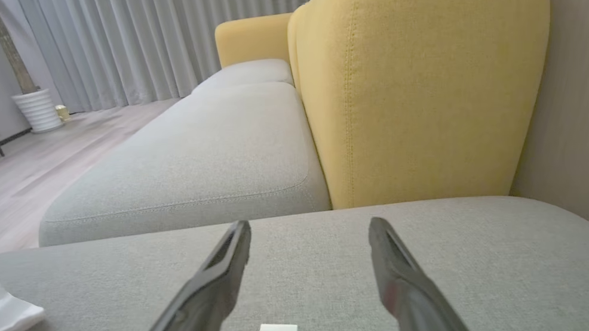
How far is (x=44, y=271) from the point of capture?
323 mm

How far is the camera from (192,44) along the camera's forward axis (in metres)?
3.454

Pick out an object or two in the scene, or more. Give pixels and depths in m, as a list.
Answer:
- yellow cushion [418,85]: 0.399 m

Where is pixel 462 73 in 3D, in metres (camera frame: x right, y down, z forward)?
(0.220, -0.121, 0.393)

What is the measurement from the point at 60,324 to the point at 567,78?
0.647 meters

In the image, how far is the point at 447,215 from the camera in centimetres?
33.9

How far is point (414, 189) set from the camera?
46.2 centimetres

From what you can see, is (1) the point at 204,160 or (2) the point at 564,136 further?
(1) the point at 204,160

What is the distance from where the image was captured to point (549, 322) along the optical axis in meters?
0.189

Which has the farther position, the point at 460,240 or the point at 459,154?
the point at 459,154

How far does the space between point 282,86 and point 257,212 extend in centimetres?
96.7

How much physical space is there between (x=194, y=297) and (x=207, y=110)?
994 mm

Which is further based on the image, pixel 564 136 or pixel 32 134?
pixel 32 134

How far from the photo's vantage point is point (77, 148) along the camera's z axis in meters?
2.224

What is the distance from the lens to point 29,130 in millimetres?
2996

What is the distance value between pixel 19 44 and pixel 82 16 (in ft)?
2.190

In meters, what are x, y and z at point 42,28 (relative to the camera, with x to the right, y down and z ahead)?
(-2.669, -1.451, 3.301)

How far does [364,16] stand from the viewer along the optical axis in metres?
0.387
